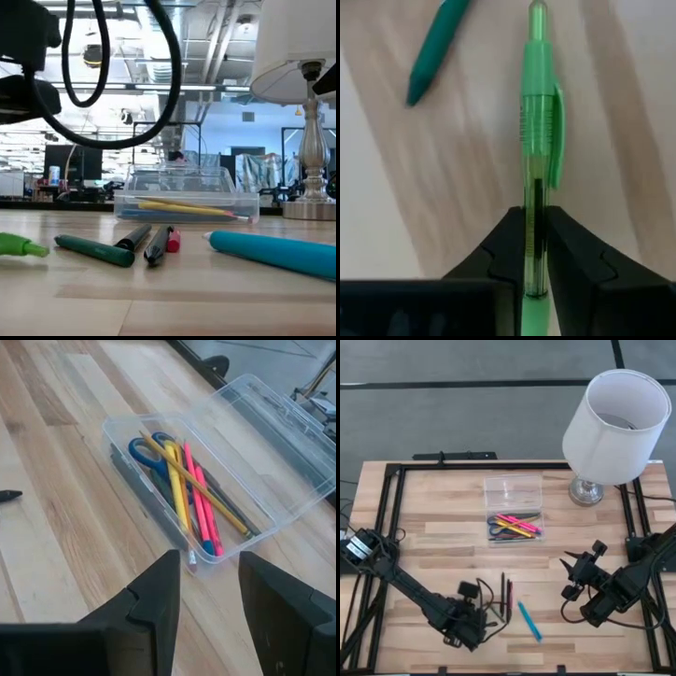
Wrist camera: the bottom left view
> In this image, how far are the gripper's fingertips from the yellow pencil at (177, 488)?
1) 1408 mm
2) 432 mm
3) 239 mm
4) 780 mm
3
